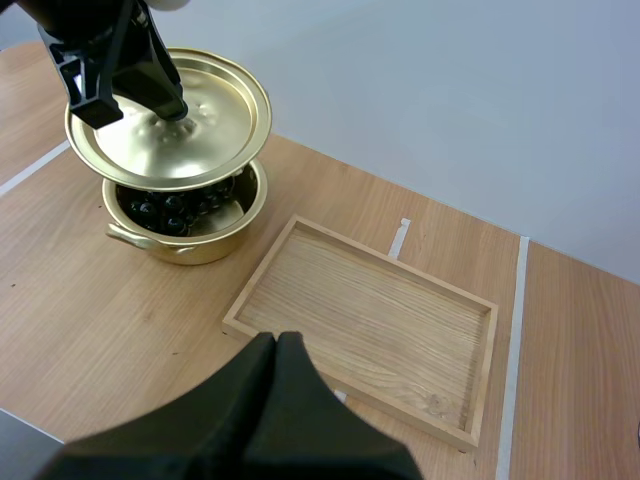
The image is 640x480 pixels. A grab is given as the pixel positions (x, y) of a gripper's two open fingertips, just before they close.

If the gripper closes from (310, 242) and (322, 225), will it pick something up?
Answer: No

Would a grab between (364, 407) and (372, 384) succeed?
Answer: Yes

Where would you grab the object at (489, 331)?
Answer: [[390, 281], [397, 257]]

